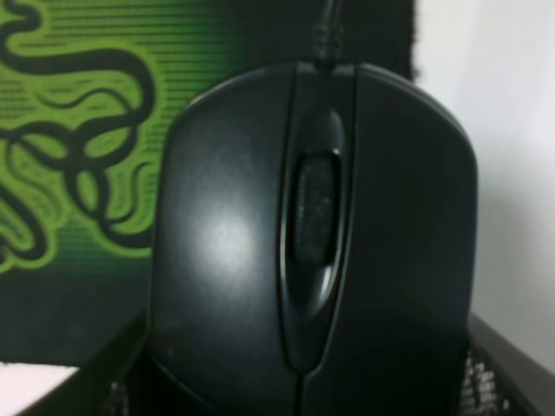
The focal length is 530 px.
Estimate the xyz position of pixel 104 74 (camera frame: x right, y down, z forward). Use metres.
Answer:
(-0.074, -0.057, 0.225)

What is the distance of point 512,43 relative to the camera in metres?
0.21

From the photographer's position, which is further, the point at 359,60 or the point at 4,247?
the point at 4,247

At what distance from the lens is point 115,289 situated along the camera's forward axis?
0.25 meters

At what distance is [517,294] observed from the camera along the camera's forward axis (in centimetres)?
23.4

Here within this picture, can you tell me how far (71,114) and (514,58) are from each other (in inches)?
7.29

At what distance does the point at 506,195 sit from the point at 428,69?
0.06m

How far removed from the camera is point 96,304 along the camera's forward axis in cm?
25.1

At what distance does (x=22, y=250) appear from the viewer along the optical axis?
24.8 centimetres

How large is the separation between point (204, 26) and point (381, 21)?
0.07 metres

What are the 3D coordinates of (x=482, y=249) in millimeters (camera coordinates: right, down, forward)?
(88, 18, 231)

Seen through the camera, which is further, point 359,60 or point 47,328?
point 47,328

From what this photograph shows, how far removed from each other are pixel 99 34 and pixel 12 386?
17.8 centimetres

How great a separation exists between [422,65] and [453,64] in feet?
0.04

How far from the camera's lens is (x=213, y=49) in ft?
0.72

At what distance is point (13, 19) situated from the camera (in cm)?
22.3

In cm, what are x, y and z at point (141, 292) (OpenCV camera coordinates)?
(-6.4, 3.9, 24.8)

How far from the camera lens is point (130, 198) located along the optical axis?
23.7 centimetres

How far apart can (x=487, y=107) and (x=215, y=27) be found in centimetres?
11.6

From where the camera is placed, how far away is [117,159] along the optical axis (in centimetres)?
23.3
